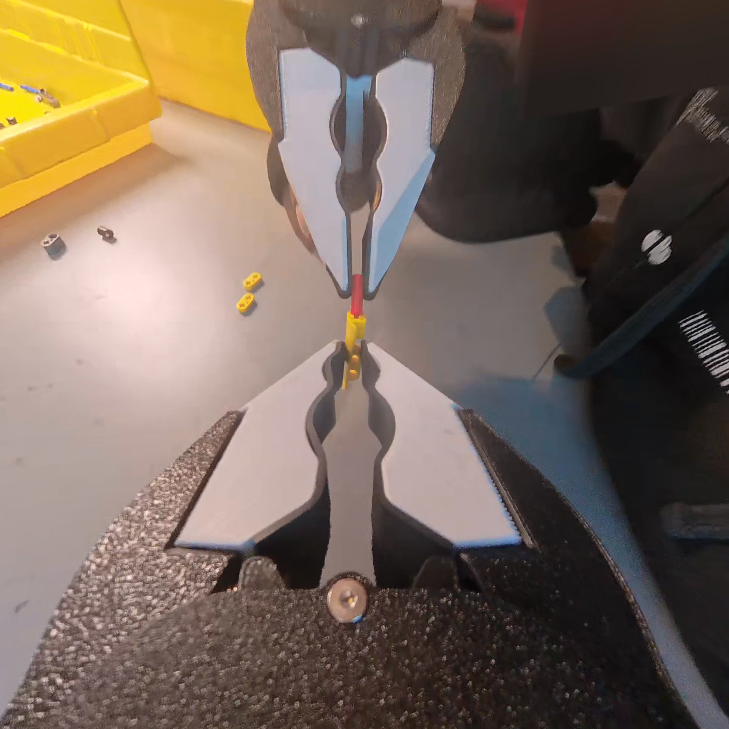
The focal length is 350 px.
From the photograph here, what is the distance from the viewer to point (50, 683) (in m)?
0.04

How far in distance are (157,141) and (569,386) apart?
1.440 ft

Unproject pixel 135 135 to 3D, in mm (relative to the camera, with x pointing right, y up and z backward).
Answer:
(-217, 215, -334)

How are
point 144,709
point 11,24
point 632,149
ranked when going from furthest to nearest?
1. point 11,24
2. point 632,149
3. point 144,709

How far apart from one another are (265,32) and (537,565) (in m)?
0.20

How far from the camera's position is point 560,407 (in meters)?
0.22

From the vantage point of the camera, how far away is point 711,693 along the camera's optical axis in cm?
14.5

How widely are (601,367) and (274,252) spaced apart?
24.1cm

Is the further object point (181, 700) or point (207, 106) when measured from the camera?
point (207, 106)

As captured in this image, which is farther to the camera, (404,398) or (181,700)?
(404,398)

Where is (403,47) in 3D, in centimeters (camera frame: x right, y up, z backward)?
(1.7, 13.7, -15.8)

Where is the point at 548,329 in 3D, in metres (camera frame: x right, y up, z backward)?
(0.134, 0.024, -0.258)

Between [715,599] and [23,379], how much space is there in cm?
35.6

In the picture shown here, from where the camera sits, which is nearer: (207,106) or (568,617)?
(568,617)

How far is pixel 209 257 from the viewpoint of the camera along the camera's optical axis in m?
0.27

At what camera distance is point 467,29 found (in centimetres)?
25.2

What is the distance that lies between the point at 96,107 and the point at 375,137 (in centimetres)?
27.5

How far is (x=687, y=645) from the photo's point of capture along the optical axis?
149 mm

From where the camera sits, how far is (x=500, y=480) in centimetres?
7.6

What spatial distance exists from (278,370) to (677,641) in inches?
9.46

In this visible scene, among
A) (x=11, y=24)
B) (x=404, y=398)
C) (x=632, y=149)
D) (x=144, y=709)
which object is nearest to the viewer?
(x=144, y=709)

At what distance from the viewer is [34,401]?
0.19m

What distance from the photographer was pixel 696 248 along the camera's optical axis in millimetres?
176
